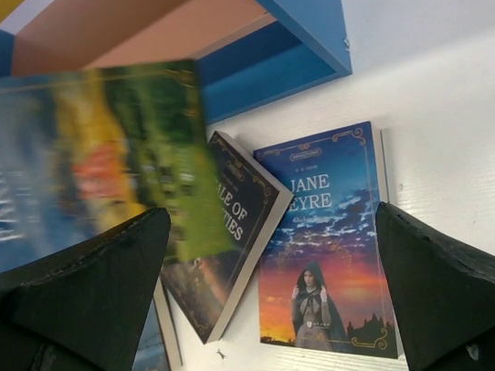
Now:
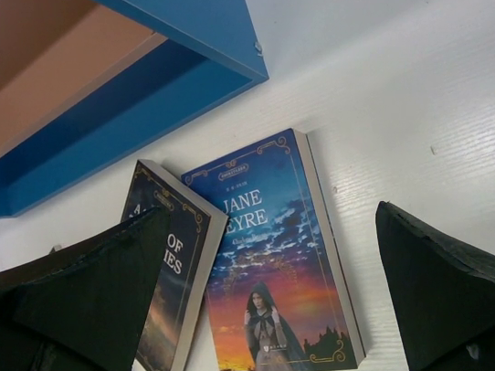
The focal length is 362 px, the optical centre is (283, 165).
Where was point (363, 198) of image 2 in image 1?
[429, 199]
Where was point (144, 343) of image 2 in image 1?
[193, 299]
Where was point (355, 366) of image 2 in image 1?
[395, 356]
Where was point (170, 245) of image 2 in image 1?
[234, 212]
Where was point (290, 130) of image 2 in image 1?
[368, 123]
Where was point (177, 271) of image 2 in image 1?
[237, 238]
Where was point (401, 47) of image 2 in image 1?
[492, 59]
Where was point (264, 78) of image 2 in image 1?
[348, 72]
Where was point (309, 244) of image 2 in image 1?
[369, 233]
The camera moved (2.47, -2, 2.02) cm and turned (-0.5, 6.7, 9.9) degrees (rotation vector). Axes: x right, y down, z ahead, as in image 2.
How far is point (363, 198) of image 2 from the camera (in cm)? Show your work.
In image 1: (429, 199)
Lens distortion: small
Corrected for the turn = (429, 199) rotated by (0.5, -6.7, -9.9) degrees = (385, 174)
Disparity in y = 174 - 198 = -24 px
Pixels from centre = 174 - 165 = 9 px
Depth = (focal length * move down - pixels from centre * move ahead) / disparity = (362 * (-2) - 9 * 2.02) / (-24) = (-724 - 18.18) / (-24) = -742.18 / (-24) = 30.9 cm
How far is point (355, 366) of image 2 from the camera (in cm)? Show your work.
In image 1: (395, 356)
Lens distortion: small
Corrected for the turn = (395, 356) rotated by (0.5, -6.7, -9.9) degrees = (379, 328)
Disparity in y = 328 - 366 = -38 px
Pixels from centre = 328 - 165 = 163 px
Depth = (focal length * move down - pixels from centre * move ahead) / disparity = (362 * (-2) - 163 * 2.02) / (-38) = (-724 - 329.26) / (-38) = -1053.26 / (-38) = 27.7 cm
